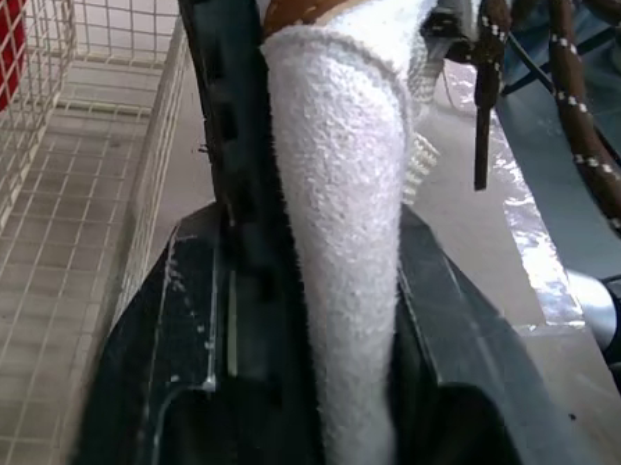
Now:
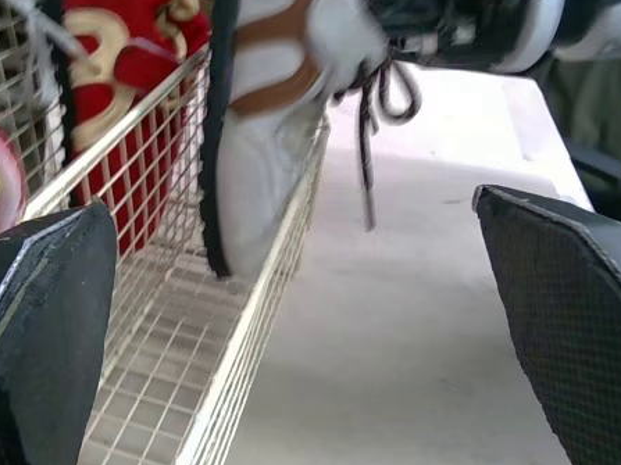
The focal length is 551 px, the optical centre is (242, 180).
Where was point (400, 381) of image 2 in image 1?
hidden
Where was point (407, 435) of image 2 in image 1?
hidden
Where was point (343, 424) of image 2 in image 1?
hidden
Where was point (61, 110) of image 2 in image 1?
out of view
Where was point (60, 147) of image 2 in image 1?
out of view
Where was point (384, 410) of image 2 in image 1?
hidden
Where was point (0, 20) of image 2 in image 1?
out of view
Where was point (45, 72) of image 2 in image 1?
out of view
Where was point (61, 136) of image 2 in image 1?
out of view
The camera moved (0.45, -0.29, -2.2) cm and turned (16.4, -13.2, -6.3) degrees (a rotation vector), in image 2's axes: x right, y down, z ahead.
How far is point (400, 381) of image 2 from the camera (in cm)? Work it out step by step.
Match in image 1: hidden, so can't triangulate
Estimated depth: about 28.1 cm
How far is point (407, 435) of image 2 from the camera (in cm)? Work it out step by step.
Match in image 1: hidden, so can't triangulate
Estimated depth: about 25.4 cm
